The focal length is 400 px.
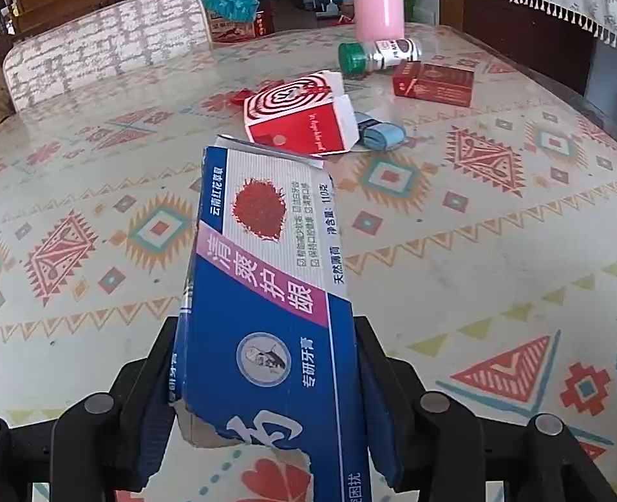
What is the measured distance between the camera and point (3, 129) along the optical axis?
521mm

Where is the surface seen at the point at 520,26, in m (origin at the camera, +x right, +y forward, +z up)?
(0.822, 1.157, 0.812)

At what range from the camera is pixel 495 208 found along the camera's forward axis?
0.900ft

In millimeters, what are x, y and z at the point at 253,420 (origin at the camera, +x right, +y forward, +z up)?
(-12, 86, -40)

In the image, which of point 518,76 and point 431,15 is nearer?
point 518,76

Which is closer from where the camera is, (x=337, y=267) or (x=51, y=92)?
(x=337, y=267)

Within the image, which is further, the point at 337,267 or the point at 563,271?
the point at 563,271

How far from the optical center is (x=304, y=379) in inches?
3.81

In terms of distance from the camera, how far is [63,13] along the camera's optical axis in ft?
8.44

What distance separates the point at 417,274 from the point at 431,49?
42.9 centimetres

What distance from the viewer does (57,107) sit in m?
0.53

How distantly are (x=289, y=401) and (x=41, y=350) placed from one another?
216 mm

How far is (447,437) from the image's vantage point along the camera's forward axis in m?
0.07

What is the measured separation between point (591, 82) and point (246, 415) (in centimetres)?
206.4

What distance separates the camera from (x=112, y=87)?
54.6cm

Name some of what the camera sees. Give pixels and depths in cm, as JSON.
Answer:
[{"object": "patterned table", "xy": [13, 247], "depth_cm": 29.3}, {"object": "torn blue toothpaste box", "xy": [271, 298], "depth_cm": 10.7}]

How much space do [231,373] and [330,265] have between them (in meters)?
0.05

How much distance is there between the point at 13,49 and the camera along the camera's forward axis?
522mm
